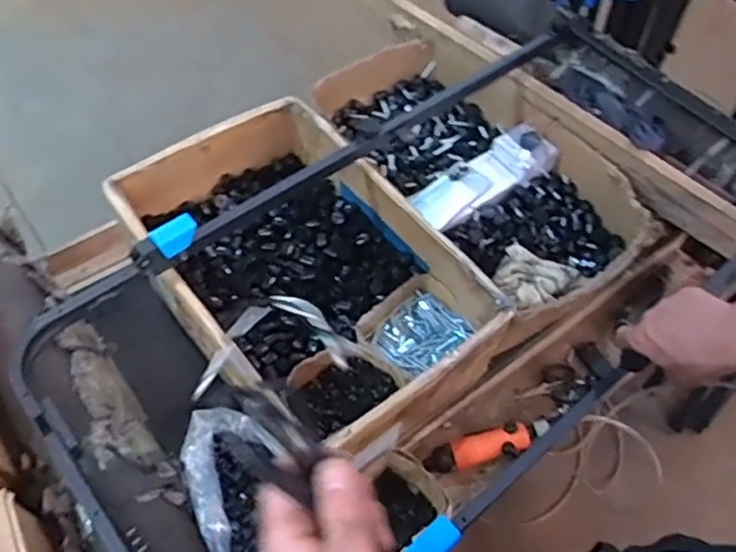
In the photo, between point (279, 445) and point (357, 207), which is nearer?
point (279, 445)

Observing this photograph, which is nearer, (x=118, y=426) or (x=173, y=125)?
(x=118, y=426)

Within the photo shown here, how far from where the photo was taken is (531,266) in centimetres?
97.1

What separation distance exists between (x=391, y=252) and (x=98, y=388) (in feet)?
1.567

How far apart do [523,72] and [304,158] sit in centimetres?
40.7

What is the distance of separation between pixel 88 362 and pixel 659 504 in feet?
4.653

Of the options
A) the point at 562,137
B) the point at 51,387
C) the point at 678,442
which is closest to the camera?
the point at 51,387

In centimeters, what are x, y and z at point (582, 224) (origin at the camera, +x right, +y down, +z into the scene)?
(36.3, -8.7, 110.3)

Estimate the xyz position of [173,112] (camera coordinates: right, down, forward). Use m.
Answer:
(-0.623, -0.524, 2.075)

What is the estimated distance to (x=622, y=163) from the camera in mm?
1050

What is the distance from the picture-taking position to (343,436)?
0.743 metres

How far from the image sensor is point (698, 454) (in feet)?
5.336

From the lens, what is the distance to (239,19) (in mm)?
1930

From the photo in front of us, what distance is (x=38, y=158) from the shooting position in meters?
2.021

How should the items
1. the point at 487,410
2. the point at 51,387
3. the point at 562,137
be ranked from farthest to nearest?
the point at 562,137 → the point at 487,410 → the point at 51,387

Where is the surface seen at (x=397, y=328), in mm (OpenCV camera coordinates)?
(45, 80, 976)

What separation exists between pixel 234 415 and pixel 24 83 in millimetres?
2073

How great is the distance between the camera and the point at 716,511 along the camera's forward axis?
1618 millimetres

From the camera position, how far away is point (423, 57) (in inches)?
48.83

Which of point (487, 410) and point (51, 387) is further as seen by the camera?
point (487, 410)

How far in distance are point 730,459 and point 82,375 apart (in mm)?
1533

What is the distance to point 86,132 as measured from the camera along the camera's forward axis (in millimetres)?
2068

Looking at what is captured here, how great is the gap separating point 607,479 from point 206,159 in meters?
1.254
